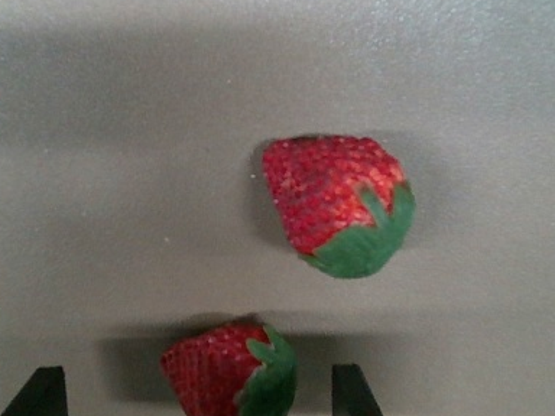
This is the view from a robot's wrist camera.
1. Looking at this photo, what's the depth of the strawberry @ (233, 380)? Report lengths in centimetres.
13.8 centimetres
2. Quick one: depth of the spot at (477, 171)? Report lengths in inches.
5.7 inches
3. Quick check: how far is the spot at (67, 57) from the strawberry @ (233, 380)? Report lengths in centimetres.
8.9 centimetres
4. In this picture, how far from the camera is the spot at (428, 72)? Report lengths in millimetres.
136 millimetres
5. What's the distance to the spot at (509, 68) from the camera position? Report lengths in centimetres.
13.7 centimetres
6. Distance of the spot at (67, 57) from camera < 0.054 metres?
no
